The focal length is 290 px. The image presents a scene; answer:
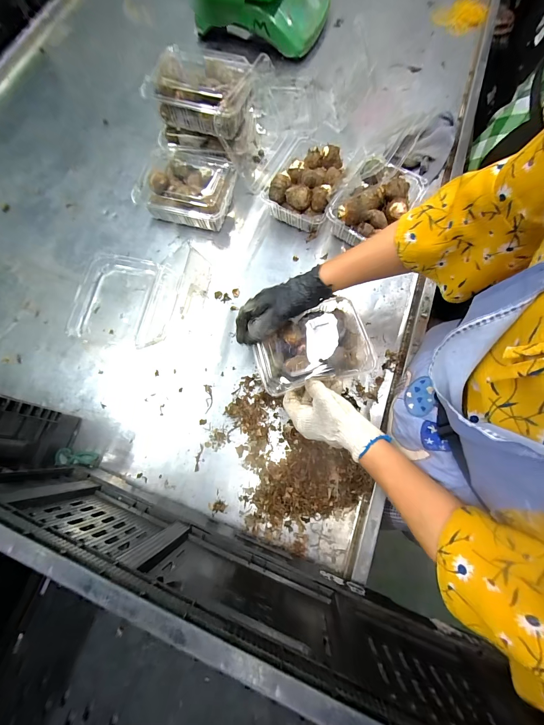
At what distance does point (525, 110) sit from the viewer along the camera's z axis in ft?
1.56

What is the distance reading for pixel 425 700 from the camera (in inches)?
9.12

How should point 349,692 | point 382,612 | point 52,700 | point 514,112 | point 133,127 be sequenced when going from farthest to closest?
point 133,127, point 514,112, point 52,700, point 382,612, point 349,692

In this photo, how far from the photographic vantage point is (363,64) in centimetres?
66.9

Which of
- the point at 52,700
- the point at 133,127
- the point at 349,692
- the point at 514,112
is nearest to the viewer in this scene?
the point at 349,692

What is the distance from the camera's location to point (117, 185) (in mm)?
628

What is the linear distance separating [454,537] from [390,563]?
0.90 metres

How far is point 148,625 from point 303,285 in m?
0.38

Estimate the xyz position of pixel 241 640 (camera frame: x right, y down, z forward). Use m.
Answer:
(-0.020, 0.188, 0.196)

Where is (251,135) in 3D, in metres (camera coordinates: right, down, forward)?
(-0.045, -0.487, 0.624)

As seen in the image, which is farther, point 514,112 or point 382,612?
point 514,112

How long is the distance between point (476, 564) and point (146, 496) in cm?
38.6

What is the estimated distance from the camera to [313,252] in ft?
1.83

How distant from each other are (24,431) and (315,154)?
0.67m

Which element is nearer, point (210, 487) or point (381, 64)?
point (210, 487)

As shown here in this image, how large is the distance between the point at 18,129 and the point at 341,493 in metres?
1.06

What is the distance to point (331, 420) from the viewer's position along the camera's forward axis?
36.5 centimetres

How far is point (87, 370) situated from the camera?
0.50 metres

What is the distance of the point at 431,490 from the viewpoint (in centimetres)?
30.4

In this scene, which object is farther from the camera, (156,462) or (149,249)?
(149,249)

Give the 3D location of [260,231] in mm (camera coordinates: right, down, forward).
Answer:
(-22, -261, 578)

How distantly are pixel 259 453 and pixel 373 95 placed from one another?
78.4cm

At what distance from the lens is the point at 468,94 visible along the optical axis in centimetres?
61.5
